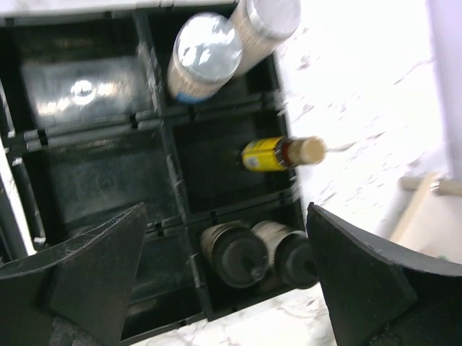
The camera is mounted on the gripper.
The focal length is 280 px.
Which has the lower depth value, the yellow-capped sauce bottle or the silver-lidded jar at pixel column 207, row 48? the silver-lidded jar
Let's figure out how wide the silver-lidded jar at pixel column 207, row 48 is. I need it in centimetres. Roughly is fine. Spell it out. six centimetres
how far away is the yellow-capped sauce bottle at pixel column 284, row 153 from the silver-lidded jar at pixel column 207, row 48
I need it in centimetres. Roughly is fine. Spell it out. thirteen centimetres
